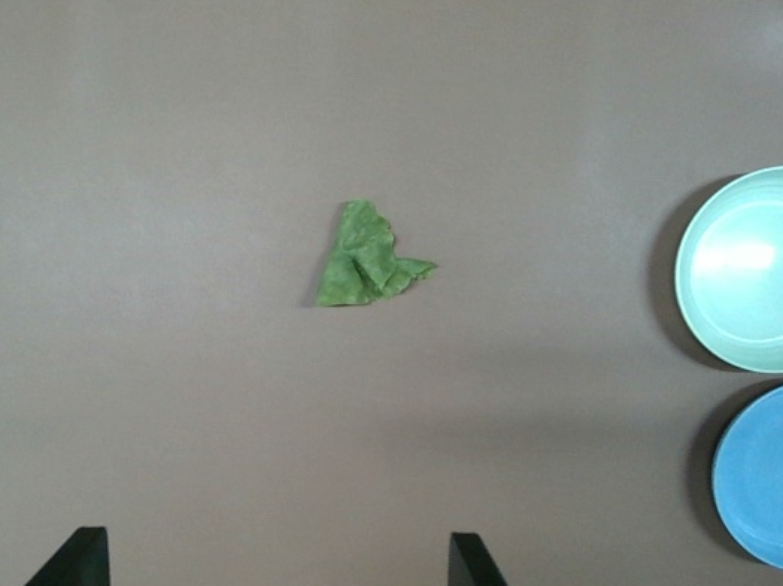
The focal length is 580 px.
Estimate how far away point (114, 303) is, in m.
0.60
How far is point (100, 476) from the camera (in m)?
0.62
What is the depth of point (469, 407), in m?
0.60
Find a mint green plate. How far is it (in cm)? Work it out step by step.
Position in the image: (734, 246)
Edge pixels: (732, 182), (732, 364)
Size in the image = 364 - 182 = 182 px
Physical size ≈ 17.6 cm
Depth = focal length × physical size / size in the image = 580 × 17.6 / 182 = 56.1 cm
